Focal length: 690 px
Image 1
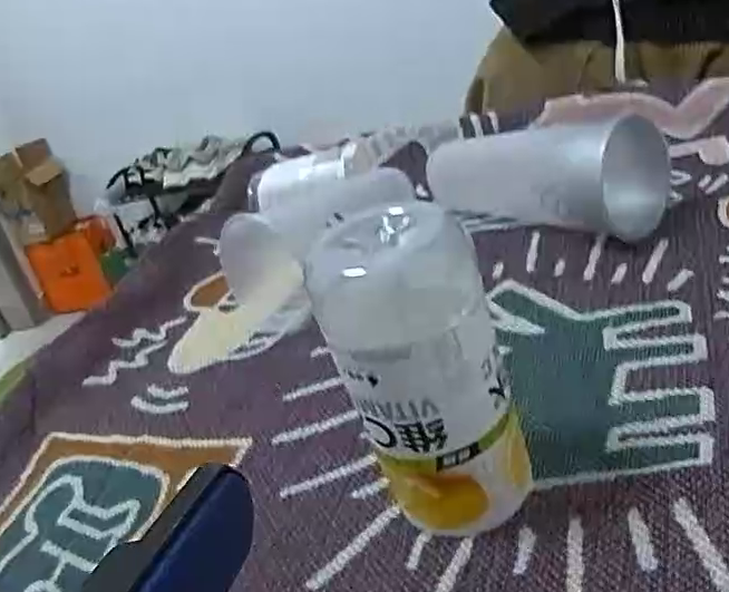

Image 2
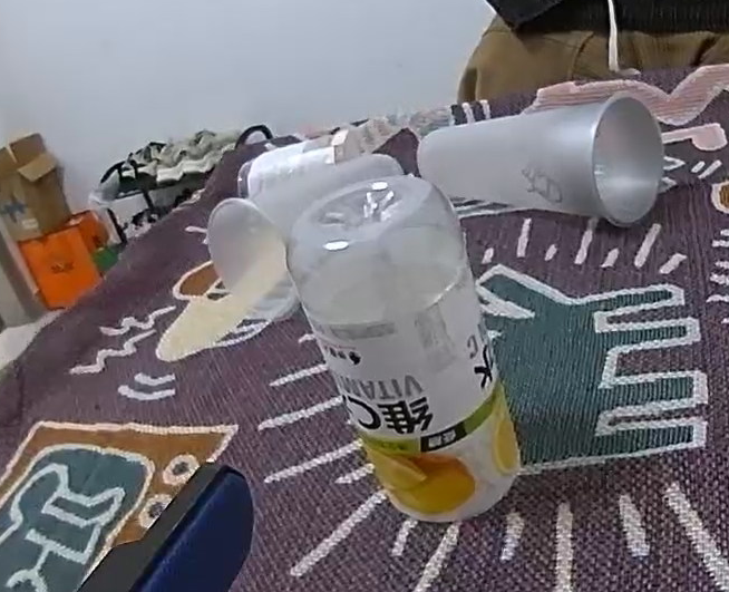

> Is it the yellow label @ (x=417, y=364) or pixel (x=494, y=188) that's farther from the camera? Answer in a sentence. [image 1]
Pixel (x=494, y=188) is further.
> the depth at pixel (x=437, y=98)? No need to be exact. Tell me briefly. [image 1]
Somewhere near 6 ft.
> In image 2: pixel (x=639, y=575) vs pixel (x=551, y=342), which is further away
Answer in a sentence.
Pixel (x=551, y=342) is more distant.
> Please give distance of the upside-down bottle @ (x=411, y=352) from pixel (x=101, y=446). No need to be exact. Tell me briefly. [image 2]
About 1 ft, straight-line.
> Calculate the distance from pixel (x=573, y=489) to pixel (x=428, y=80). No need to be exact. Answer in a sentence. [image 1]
The distance is about 6 ft.
